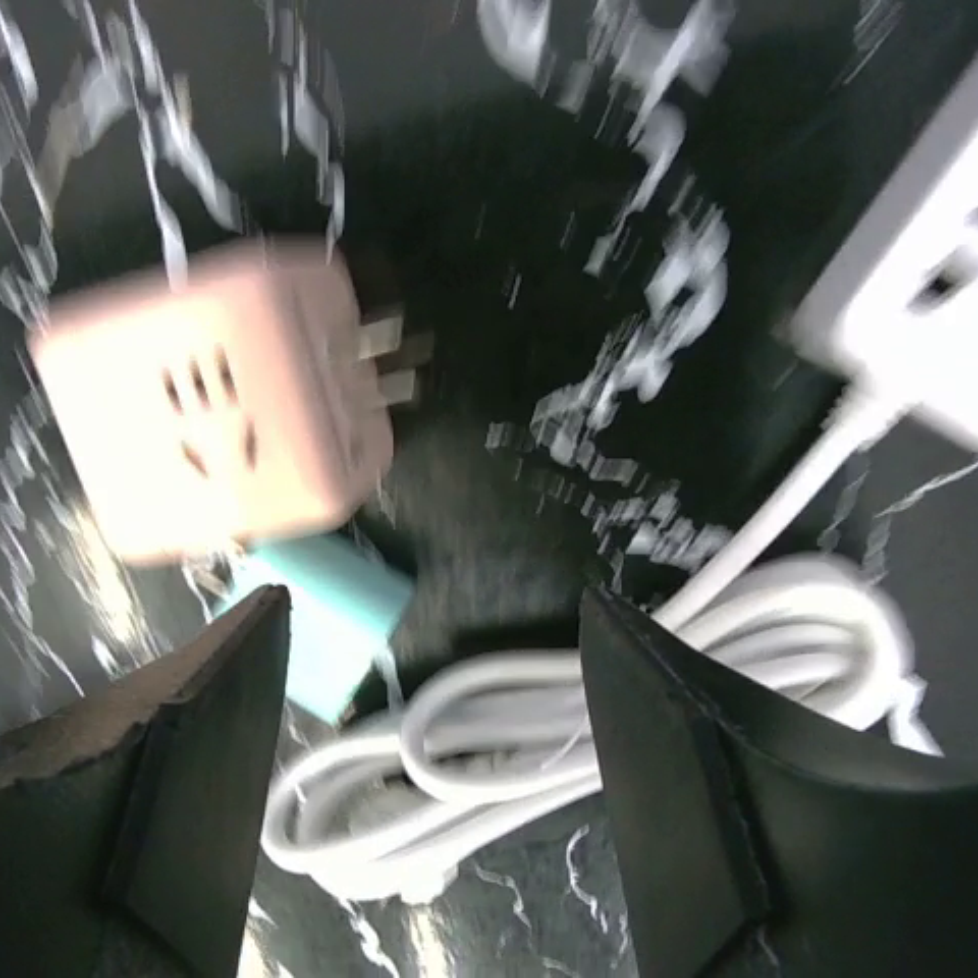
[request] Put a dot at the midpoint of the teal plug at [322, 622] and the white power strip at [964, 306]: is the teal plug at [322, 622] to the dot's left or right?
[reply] Left
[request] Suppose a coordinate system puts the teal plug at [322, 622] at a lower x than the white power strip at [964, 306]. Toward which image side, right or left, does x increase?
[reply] Right
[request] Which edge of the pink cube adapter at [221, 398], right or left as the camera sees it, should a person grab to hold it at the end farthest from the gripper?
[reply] Left
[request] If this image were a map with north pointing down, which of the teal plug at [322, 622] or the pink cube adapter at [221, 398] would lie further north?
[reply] The teal plug
